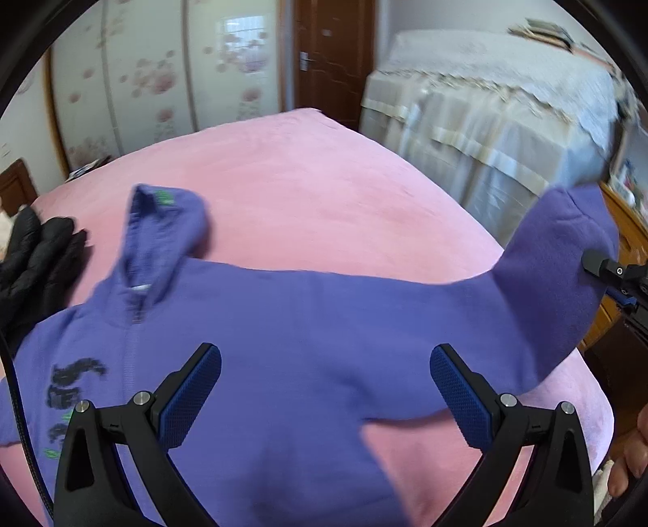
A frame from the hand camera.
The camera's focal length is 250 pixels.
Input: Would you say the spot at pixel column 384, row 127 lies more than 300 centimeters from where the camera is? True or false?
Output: False
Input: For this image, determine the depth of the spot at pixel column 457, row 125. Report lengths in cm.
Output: 80.0 centimeters
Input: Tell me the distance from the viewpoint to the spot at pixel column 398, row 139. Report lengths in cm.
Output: 116.1 centimeters
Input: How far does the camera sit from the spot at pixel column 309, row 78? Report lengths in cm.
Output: 193.9 centimeters
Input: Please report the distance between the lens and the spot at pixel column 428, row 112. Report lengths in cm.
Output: 93.4 centimeters
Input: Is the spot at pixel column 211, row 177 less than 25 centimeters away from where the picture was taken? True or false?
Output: False
